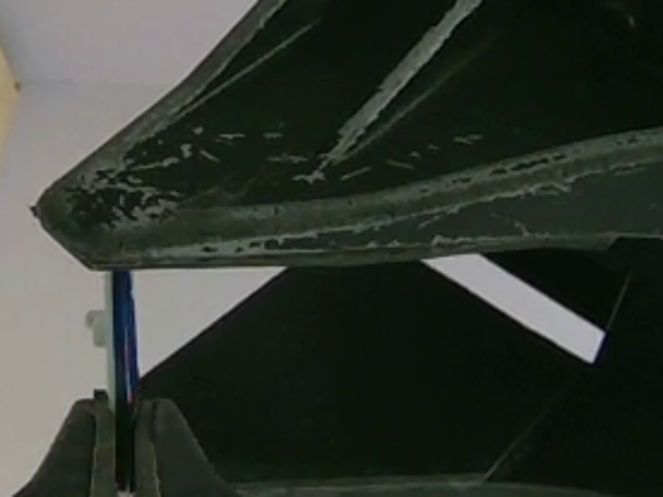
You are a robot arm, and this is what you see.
**Question:** How much distance separates the camera from the spot at pixel (361, 310) (m)?
**Answer:** about 0.195 m

**Question:** The spot at pixel (174, 423) vs the spot at pixel (460, 495): is the first one nearer the camera?
**Answer:** yes

**Question:** Depth estimate for the spot at pixel (594, 279), please. [m]
**Answer:** about 0.201 m

